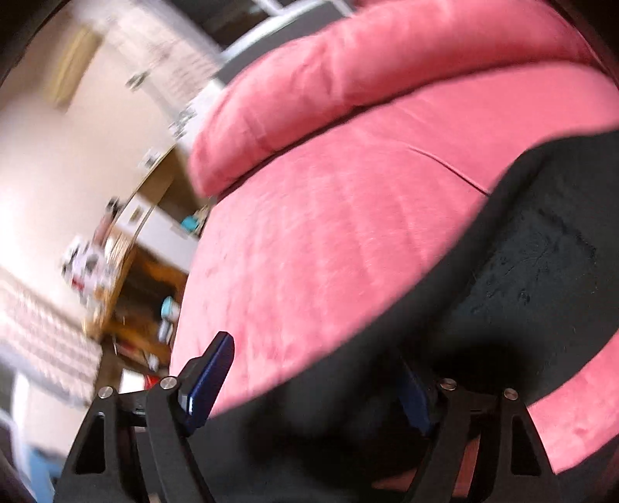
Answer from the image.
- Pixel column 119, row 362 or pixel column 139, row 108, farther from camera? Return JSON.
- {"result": "pixel column 139, row 108"}
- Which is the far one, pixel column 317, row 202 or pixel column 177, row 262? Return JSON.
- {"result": "pixel column 177, row 262"}
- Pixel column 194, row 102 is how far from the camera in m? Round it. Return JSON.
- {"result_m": 1.20}
